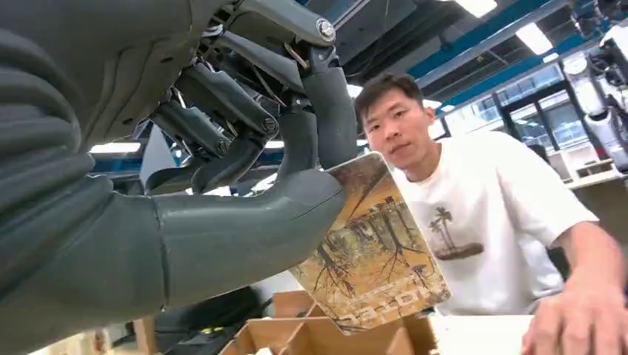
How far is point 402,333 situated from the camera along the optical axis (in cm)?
19.9
